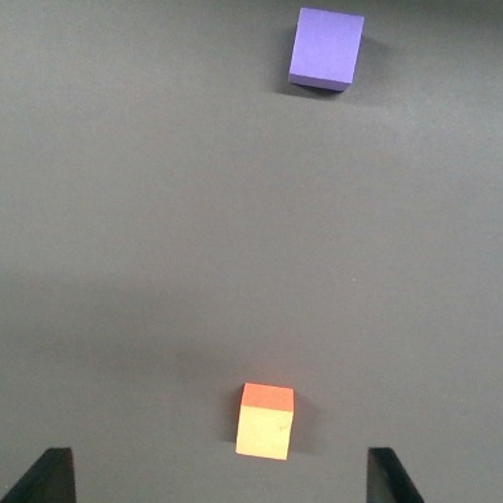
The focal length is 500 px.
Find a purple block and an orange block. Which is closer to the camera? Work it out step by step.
Purple block: at (327, 51), depth ≈ 47.8 cm
Orange block: at (265, 420), depth ≈ 57.4 cm
Depths: 47.8 < 57.4
Closer: purple block
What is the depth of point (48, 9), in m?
0.542
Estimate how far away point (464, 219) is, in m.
0.561
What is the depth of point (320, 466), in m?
0.647
